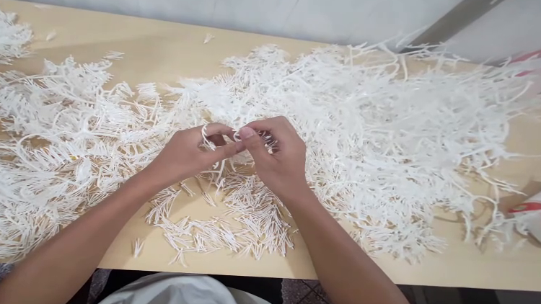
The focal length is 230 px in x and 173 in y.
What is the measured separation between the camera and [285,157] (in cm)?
28.1

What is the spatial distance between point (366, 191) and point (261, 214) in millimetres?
180

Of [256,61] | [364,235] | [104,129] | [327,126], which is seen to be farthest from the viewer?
[256,61]

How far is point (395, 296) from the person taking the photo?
28.7 cm

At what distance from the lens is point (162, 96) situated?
1.202ft

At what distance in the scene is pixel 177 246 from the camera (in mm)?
261

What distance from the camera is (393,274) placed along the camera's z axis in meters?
0.38

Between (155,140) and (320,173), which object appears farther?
(320,173)

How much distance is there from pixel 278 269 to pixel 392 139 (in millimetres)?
320

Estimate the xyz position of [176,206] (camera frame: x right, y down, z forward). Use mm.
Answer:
(-126, 99, 288)

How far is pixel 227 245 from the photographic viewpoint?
0.947ft

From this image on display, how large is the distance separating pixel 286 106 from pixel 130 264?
1.326ft

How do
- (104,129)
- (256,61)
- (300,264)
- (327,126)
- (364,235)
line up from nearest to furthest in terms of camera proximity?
(104,129) → (300,264) → (364,235) → (327,126) → (256,61)

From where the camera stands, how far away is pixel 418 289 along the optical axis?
1.31 m

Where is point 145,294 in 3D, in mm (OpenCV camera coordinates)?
(-185, 298, 284)

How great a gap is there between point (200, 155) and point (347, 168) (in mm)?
260

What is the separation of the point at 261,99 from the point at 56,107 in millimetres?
324

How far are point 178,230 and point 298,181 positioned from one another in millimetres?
176

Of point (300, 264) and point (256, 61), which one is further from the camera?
point (256, 61)

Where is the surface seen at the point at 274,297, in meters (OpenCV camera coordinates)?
(0.014, 0.375, 0.424)

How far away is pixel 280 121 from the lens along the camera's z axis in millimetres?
285

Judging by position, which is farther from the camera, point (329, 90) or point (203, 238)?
point (329, 90)

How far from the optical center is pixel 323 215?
299 mm
